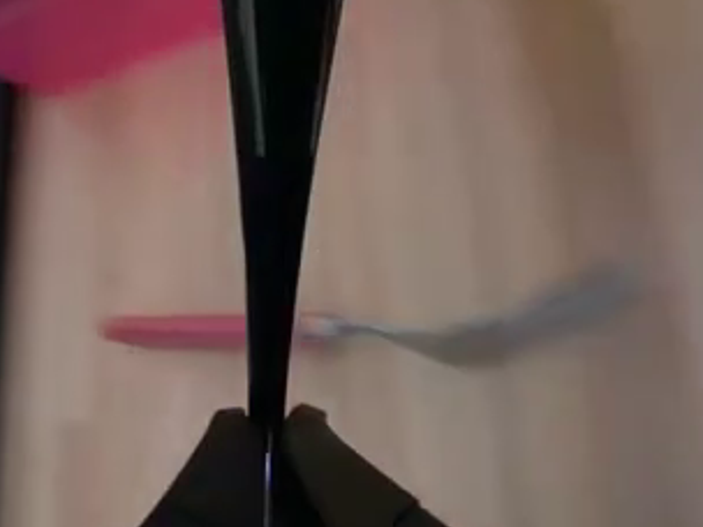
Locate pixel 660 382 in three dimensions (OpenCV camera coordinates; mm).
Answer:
(85, 34, 227)

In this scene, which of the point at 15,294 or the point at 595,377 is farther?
the point at 15,294

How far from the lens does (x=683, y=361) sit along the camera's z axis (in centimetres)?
22.7

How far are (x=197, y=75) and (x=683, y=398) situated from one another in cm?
23.3

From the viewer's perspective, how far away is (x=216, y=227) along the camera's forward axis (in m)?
0.31

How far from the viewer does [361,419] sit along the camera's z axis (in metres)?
0.26

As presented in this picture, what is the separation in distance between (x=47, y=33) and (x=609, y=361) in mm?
267

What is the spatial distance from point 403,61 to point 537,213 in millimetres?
83

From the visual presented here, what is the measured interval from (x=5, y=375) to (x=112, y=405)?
0.230 ft

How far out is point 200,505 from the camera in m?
0.07

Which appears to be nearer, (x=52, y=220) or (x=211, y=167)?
(x=211, y=167)

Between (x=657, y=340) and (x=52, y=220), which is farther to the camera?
(x=52, y=220)

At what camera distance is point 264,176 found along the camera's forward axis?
7.8 cm

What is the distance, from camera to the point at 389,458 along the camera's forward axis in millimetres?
248

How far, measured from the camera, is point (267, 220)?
0.08m

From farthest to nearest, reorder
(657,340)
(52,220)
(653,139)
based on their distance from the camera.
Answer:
(52,220)
(653,139)
(657,340)

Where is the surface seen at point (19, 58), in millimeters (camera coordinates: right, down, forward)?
(-157, -98, 342)

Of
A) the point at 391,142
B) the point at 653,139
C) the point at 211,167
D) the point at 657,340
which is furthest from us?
the point at 211,167

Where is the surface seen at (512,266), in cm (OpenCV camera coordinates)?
(5.0, 0.2, 25.5)

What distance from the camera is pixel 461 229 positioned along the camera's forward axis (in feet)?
0.87

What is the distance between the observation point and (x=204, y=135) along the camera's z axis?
12.88 inches

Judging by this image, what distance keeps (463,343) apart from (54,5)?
0.22 m

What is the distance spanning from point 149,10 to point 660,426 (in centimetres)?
25.3
